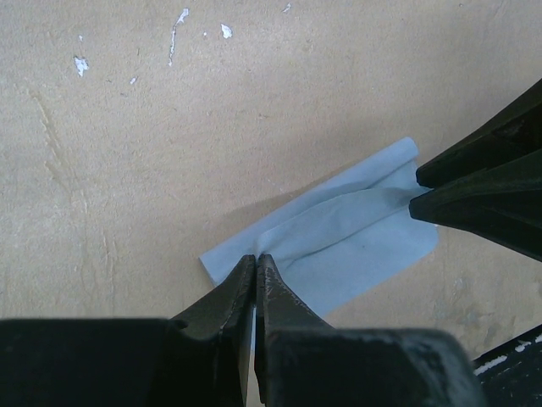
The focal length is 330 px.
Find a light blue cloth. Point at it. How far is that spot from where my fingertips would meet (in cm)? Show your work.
Where the fingertips would meet: at (256, 262), depth ≈ 14.8 cm
Light blue cloth: at (339, 246), depth ≈ 18.7 cm
Forward = object depth - fingertip depth = 18.7 - 14.8 = 3.9 cm
Right of the fingertips ≈ 4.4 cm
Down from the fingertips ≈ -0.2 cm
Straight-line distance = √(forward² + right² + down²) = √(3.9² + 4.4² + (-0.2)²) = 5.9 cm
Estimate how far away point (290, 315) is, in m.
0.083
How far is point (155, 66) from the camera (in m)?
0.159
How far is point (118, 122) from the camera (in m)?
0.156
